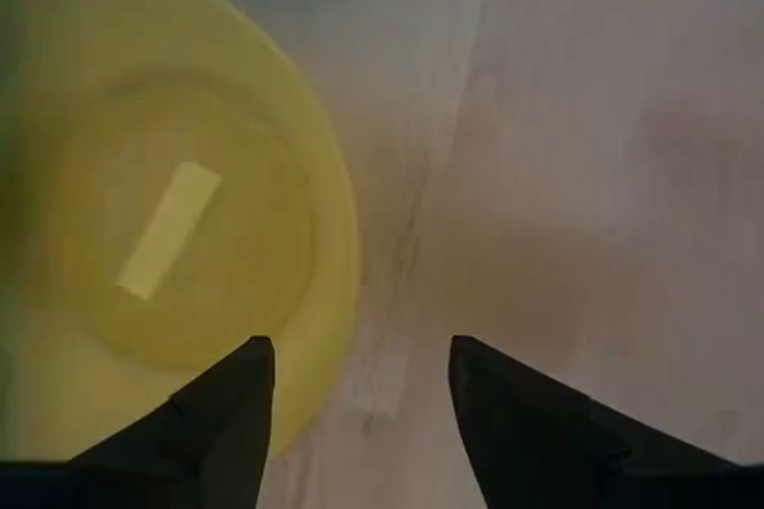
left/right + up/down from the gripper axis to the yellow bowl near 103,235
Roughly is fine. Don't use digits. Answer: Left seven centimetres, up two centimetres.
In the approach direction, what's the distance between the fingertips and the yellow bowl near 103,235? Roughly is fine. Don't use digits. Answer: Four centimetres.
